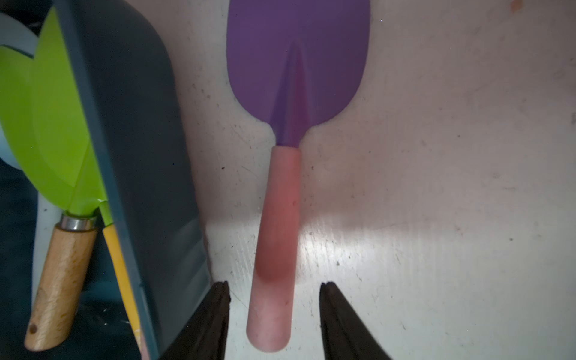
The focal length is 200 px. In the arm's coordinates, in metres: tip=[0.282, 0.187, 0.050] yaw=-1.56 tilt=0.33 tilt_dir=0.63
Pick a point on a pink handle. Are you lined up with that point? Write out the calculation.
Pink handle: at (280, 222)
Going straight down, the gripper lands at: (284, 277)
Offset right in the image ≈ -0.004 m
Offset up in the image ≈ 0.027 m
Image right, in the arm's axes = (cos(yaw), sin(yaw)) = (cos(-1.56), sin(-1.56)) = (0.011, -1.000)
Image up, in the arm's axes = (-sin(yaw), cos(yaw)) = (1.000, 0.011)
Move = offset right · image right + offset up · image up = -0.004 · (0.011, -1.000) + 0.027 · (1.000, 0.011) = (0.027, 0.004) m
Goal = tip + move = (0.282, 0.187) + (0.027, 0.004) = (0.309, 0.191) m
Length of the move = √(0.027² + 0.004²) = 0.027 m
Lined up (within 0.02 m)? 0.027 ≥ 0.02, so no
